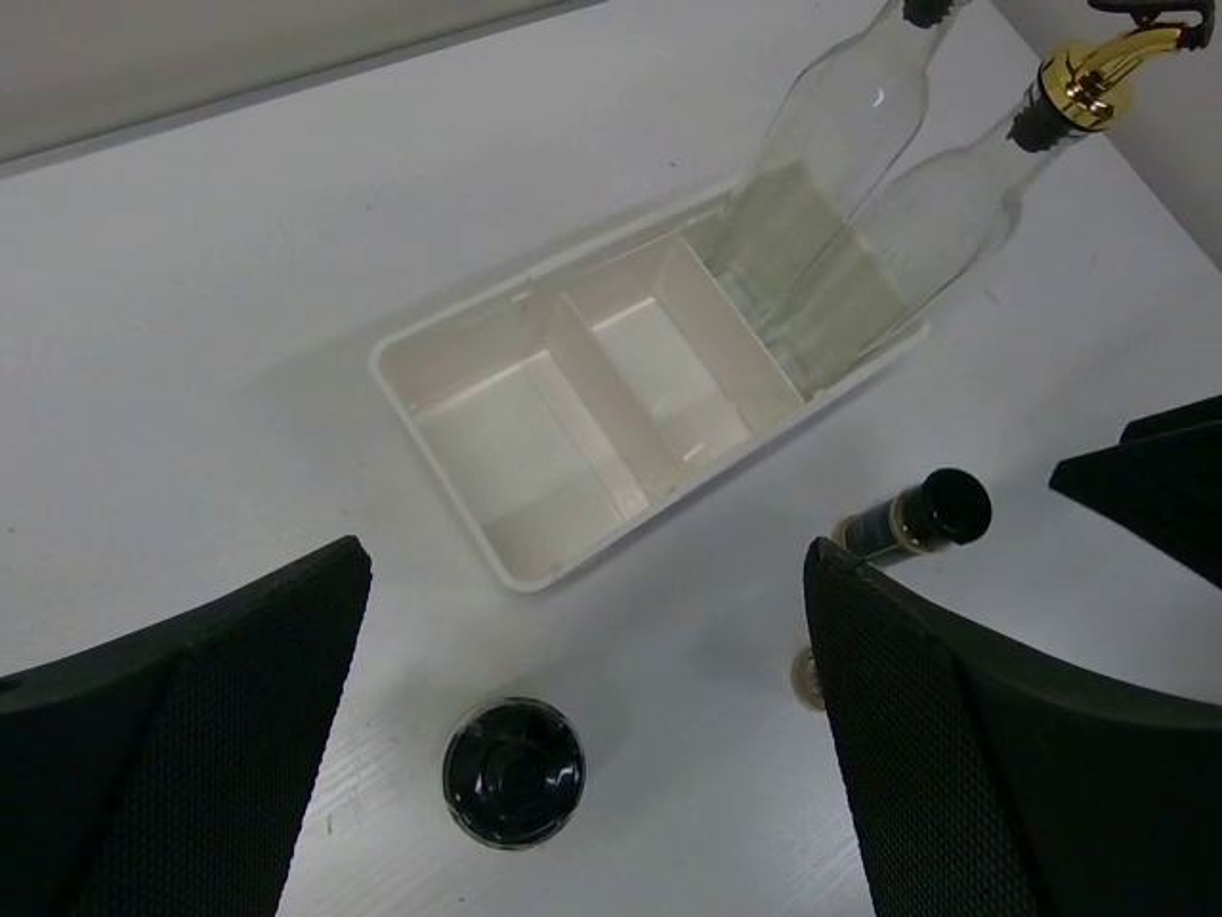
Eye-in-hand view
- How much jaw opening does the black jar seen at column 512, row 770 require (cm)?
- My estimate is 5.6cm.
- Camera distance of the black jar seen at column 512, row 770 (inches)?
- The black jar seen at column 512, row 770 sits about 11.2in away.
